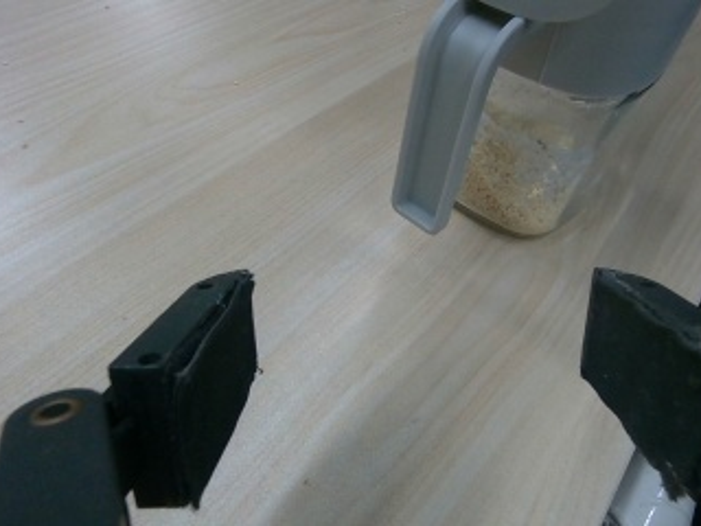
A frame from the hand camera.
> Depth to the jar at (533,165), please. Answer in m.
0.168
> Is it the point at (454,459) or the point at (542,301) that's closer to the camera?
point at (454,459)
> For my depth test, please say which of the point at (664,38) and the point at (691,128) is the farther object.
point at (691,128)
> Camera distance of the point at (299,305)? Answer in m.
0.172
